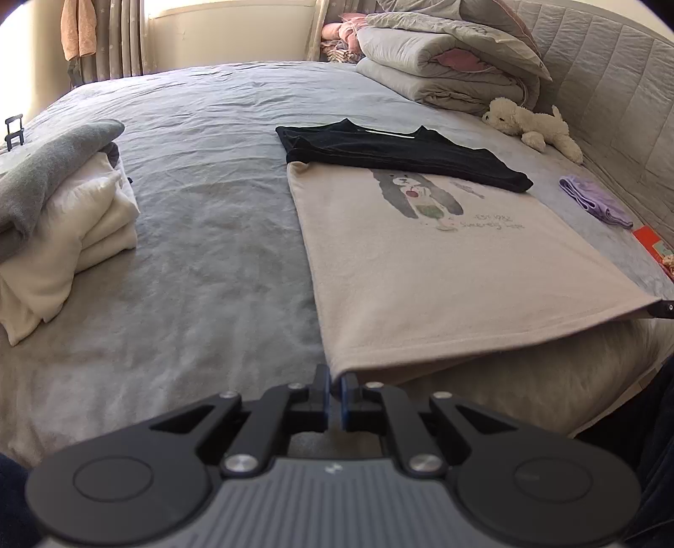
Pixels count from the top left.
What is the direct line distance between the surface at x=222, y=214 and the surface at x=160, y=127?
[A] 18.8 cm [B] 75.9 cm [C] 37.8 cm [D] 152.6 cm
C
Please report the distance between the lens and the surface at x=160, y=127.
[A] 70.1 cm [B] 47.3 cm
B
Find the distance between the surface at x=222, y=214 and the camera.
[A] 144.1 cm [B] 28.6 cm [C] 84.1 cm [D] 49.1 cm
B
